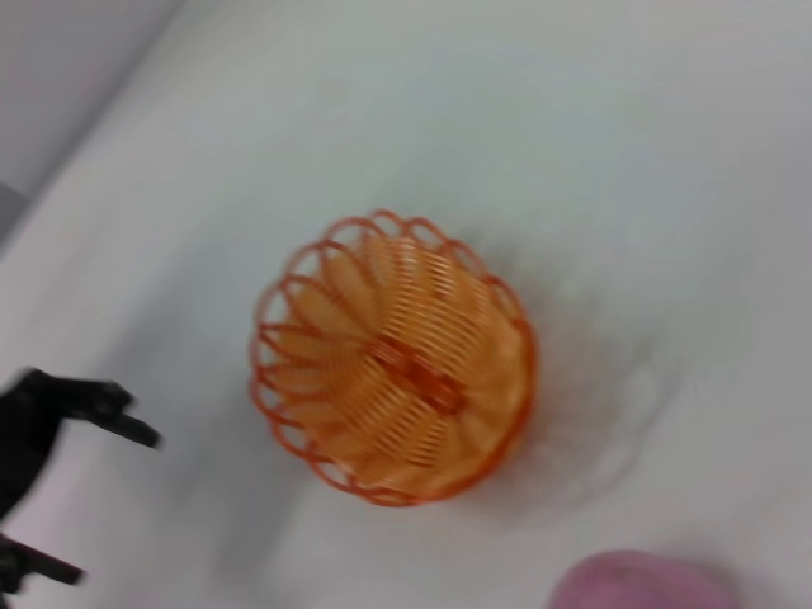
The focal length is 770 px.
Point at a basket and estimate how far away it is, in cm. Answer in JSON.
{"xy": [393, 349], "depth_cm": 39.0}
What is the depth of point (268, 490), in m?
0.41
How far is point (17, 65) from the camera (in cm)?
72.1
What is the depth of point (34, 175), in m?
0.78
